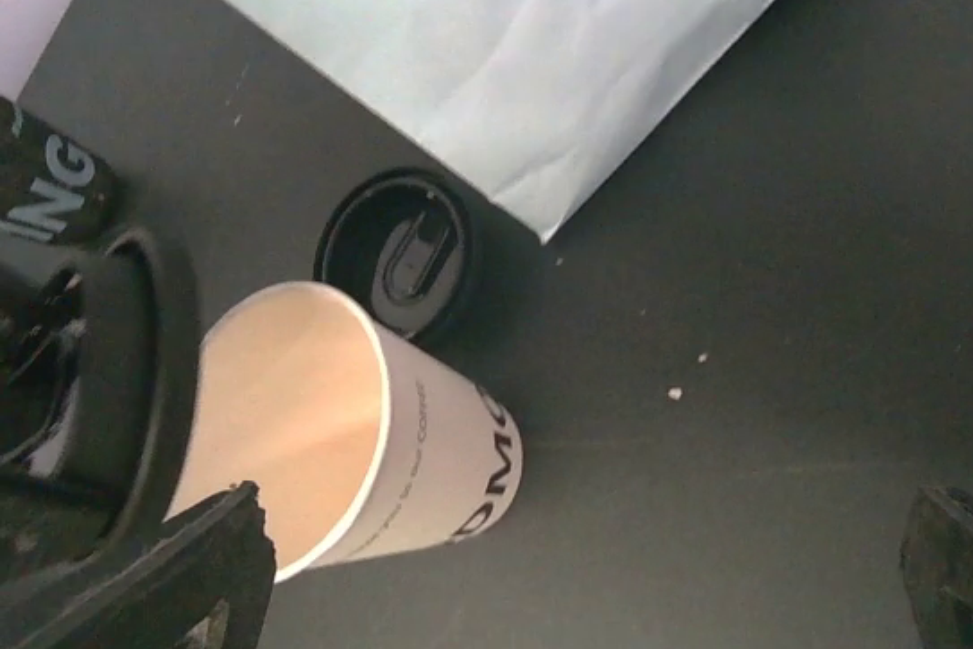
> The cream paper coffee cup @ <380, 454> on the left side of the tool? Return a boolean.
true
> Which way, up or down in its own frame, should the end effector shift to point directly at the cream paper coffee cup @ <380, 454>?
down
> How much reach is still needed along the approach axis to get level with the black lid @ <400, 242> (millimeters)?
248 millimeters
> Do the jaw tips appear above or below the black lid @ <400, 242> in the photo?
below
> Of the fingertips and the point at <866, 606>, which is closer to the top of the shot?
the fingertips
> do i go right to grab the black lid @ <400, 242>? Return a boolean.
false
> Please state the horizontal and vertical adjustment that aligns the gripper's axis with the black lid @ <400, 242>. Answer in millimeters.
left: 89 millimeters, then down: 63 millimeters
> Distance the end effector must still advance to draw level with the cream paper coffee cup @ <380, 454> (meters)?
0.075 meters
